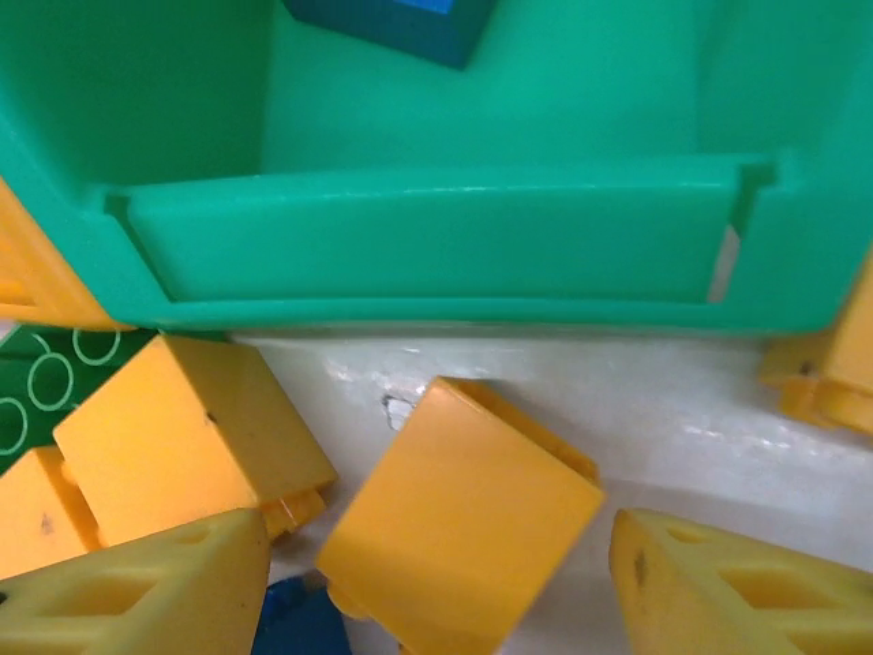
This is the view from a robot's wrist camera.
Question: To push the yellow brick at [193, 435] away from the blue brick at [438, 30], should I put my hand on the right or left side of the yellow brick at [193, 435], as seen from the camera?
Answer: right

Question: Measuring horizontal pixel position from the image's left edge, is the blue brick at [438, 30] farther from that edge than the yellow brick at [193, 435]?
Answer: yes

